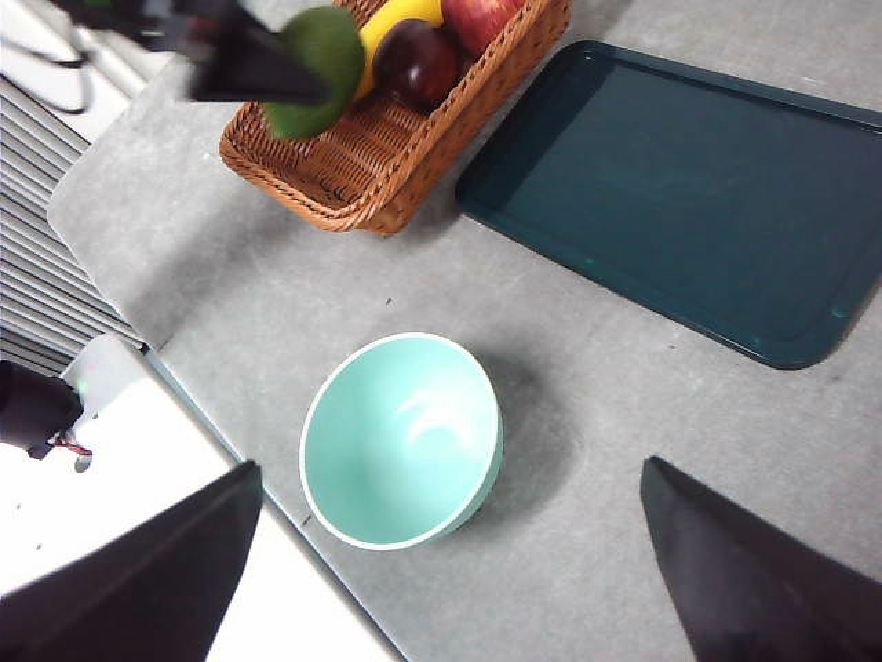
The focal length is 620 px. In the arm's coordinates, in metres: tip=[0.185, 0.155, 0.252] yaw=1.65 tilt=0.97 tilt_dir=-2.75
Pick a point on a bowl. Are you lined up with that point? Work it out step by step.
Bowl: at (401, 442)
Going straight down, the gripper lands at: (648, 610)
Offset right in the image ~ -0.134 m
Offset up in the image ~ 0.101 m
Image right, in the arm's axes = (cos(yaw), sin(yaw)) = (cos(1.65), sin(1.65)) = (-0.079, 0.997)
Image up, in the arm's axes = (-sin(yaw), cos(yaw)) = (-0.997, -0.079)
Move = offset right * image right + offset up * image up = -0.134 * (-0.079, 0.997) + 0.101 * (-0.997, -0.079) = (-0.090, -0.142) m
Target = tip + move = (0.185, 0.155) + (-0.090, -0.142) = (0.095, 0.013) m
Distance to move = sqrt((-0.090)**2 + (-0.142)**2) = 0.168 m
Lined up (within 0.02 m)? 0.168 >= 0.02, so no
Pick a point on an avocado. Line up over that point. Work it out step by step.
Avocado: at (319, 62)
Going straight down, the gripper lands at: (648, 610)
Offset right in the image ~ -0.146 m
Offset up in the image ~ 0.333 m
Image right, in the arm's axes = (cos(yaw), sin(yaw)) = (cos(1.65), sin(1.65)) = (-0.079, 0.997)
Image up, in the arm's axes = (-sin(yaw), cos(yaw)) = (-0.997, -0.079)
Move = offset right * image right + offset up * image up = -0.146 * (-0.079, 0.997) + 0.333 * (-0.997, -0.079) = (-0.320, -0.172) m
Target = tip + move = (0.185, 0.155) + (-0.320, -0.172) = (-0.135, -0.017) m
Distance to move = sqrt((-0.320)**2 + (-0.172)**2) = 0.363 m
Lined up before moving (within 0.02 m)? 0.363 >= 0.02, so no
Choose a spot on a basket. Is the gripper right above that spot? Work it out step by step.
Basket: at (374, 153)
Going straight down, the gripper lands at: (648, 610)
Offset right in the image ~ -0.165 m
Offset up in the image ~ 0.352 m
Image right, in the arm's axes = (cos(yaw), sin(yaw)) = (cos(1.65), sin(1.65)) = (-0.079, 0.997)
Image up, in the arm's axes = (-sin(yaw), cos(yaw)) = (-0.997, -0.079)
Move = offset right * image right + offset up * image up = -0.165 * (-0.079, 0.997) + 0.352 * (-0.997, -0.079) = (-0.338, -0.192) m
Target = tip + move = (0.185, 0.155) + (-0.338, -0.192) = (-0.153, -0.037) m
Distance to move = sqrt((-0.338)**2 + (-0.192)**2) = 0.389 m
Lined up (within 0.02 m)? 0.389 >= 0.02, so no
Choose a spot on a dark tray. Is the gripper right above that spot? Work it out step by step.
Dark tray: at (675, 193)
Going straight down, the gripper lands at: (648, 610)
Offset right in the image ~ 0.056 m
Offset up in the image ~ 0.236 m
Image right, in the arm's axes = (cos(yaw), sin(yaw)) = (cos(1.65), sin(1.65)) = (-0.079, 0.997)
Image up, in the arm's axes = (-sin(yaw), cos(yaw)) = (-0.997, -0.079)
Move = offset right * image right + offset up * image up = 0.056 * (-0.079, 0.997) + 0.236 * (-0.997, -0.079) = (-0.240, 0.037) m
Target = tip + move = (0.185, 0.155) + (-0.240, 0.037) = (-0.055, 0.192) m
Distance to move = sqrt((-0.240)**2 + 0.037**2) = 0.243 m
Lined up (within 0.02 m)? 0.243 >= 0.02, so no
